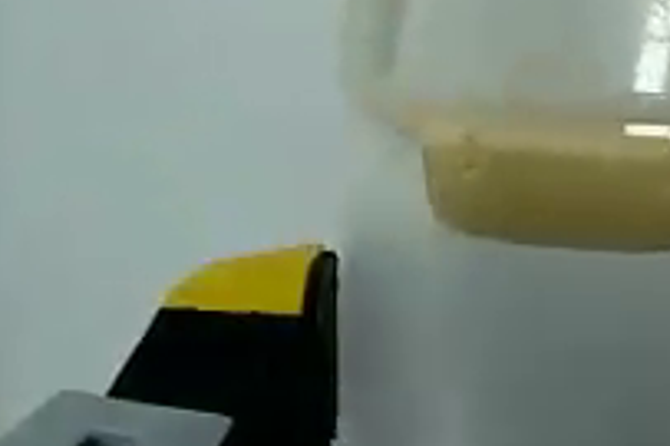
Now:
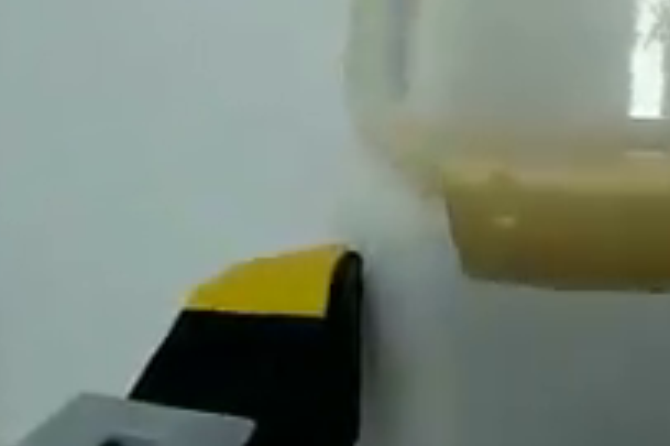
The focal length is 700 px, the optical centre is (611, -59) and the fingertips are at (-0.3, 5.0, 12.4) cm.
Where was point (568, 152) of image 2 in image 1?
[545, 125]
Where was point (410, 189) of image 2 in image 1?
[401, 156]
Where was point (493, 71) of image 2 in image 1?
[478, 49]
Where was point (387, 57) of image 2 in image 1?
[378, 36]
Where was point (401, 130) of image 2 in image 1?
[388, 102]
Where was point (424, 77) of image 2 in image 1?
[411, 54]
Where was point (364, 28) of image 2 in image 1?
[359, 9]
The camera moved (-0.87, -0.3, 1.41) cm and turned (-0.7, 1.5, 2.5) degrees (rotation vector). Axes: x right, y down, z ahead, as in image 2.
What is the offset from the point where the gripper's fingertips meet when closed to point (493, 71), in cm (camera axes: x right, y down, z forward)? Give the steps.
Match in image 1: (478, 49)
Lens distortion: small
With the camera's turn undone = (478, 49) rotated by (0.7, -1.5, -2.5) degrees = (464, 47)
Shift in x = 464 − 493 = -29 px
Pixels from centre = 464 − 611 = -147 px
Depth = (focal length × move right − pixels from centre × move ahead) ÷ shift = (700 × (-0.87) − (-147) × 1.41) ÷ (-29) = (-609 − (-207.27)) ÷ (-29) = -401.73 ÷ (-29) = 13.9 cm
Right of the camera = (x − centre x) × depth ÷ focal length = (493 − 611) × 13.9 ÷ 700 = -2.3 cm
Down from the camera = (y − centre y) × depth ÷ focal length = (71 − (-59)) × 13.9 ÷ 700 = 2.6 cm
From the fingertips = (right, down, depth) − fingertips = (-2.3, 2.6, 13.9) − (-0.3, 5.0, 12.4) = (-2.0, -2.4, 1.5) cm
Is that point where the fingertips would close? no
